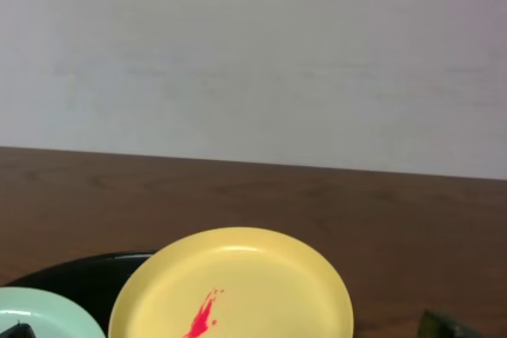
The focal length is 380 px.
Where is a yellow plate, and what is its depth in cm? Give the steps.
Position in the image: (231, 324)
Edge pixels: (109, 325), (352, 325)
Size in pixels = 352 − 109 = 243 px
Real size ≈ 17.9 cm
Depth = focal length × real size ÷ size in pixels = 380 × 17.9 ÷ 243 = 28.0 cm
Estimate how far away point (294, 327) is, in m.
0.289
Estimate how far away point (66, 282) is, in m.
0.350
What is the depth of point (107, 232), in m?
0.444
